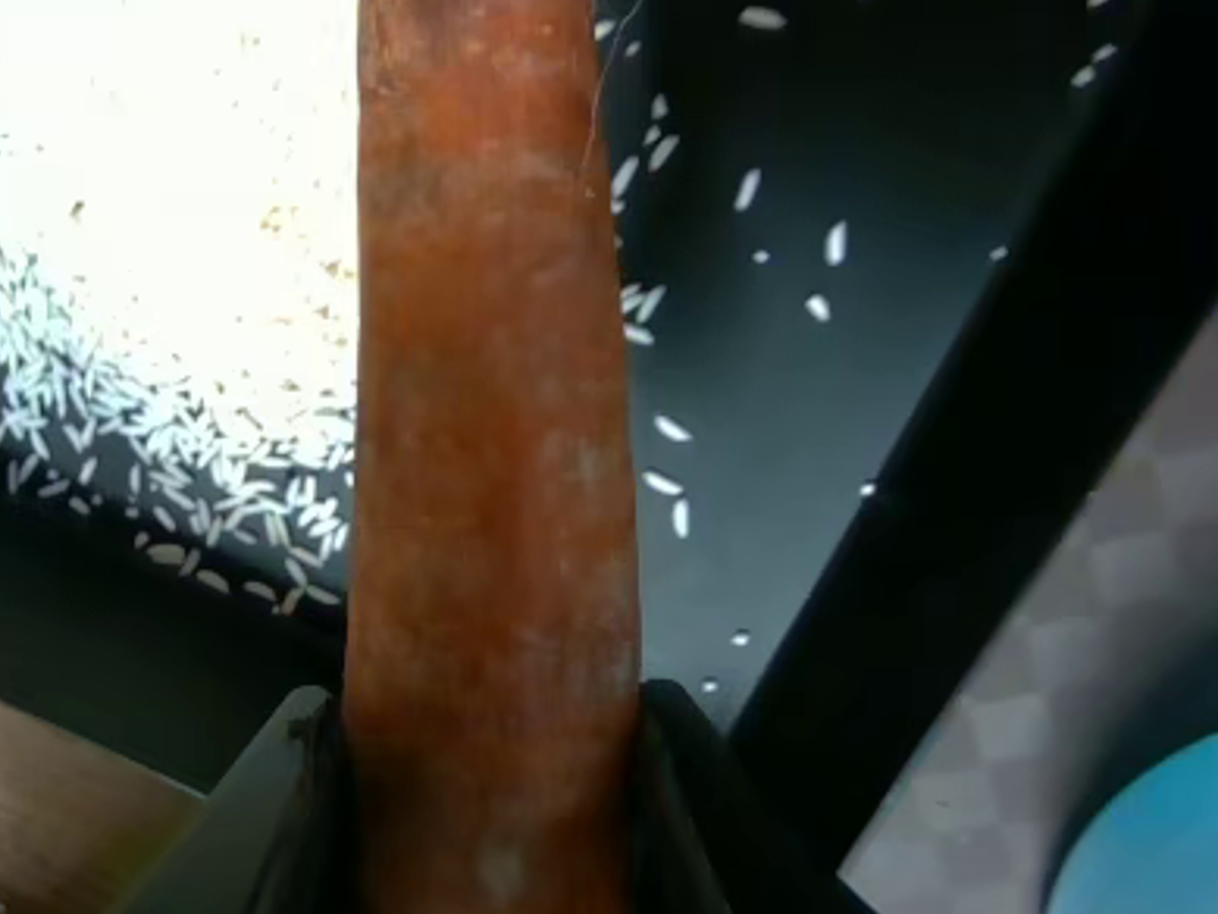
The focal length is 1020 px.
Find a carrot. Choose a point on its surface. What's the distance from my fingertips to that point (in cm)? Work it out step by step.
Where the fingertips would meet: pixel (458, 740), depth ≈ 9.5 cm
Carrot: pixel (499, 608), depth ≈ 8.1 cm
Ahead = object depth - fingertip depth = 8.1 - 9.5 = -1.4 cm
Right of the fingertips ≈ 0.3 cm
Down from the fingertips ≈ -1.5 cm
Distance = √(ahead² + right² + down²) = √((-1.4)² + 0.3² + (-1.5)²) = 2.1 cm
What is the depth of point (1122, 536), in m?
0.17
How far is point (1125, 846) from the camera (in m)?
0.16
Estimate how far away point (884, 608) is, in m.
0.16
